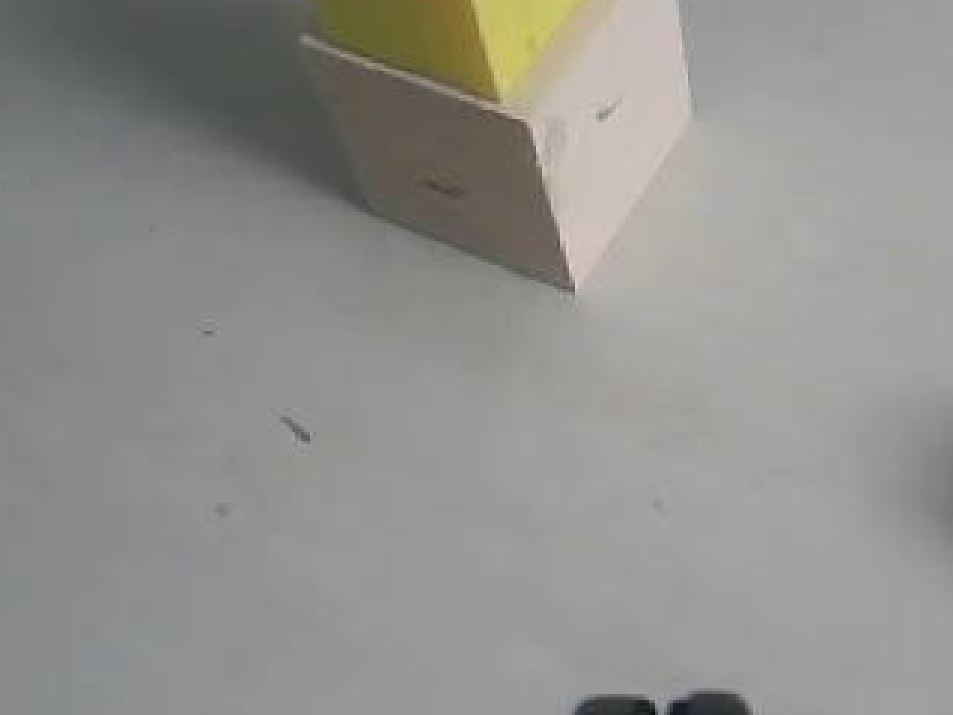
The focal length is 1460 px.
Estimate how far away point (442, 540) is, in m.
0.42
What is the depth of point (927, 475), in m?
0.41
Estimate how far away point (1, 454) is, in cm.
46.0
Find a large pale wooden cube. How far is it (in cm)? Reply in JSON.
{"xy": [525, 180], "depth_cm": 42.1}
